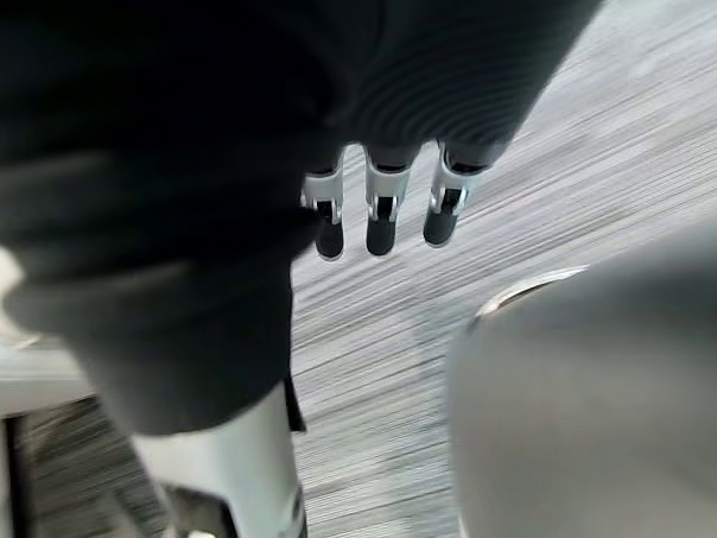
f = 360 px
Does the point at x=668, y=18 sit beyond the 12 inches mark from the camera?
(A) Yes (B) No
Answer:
A
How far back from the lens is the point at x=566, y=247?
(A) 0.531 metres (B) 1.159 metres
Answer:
A
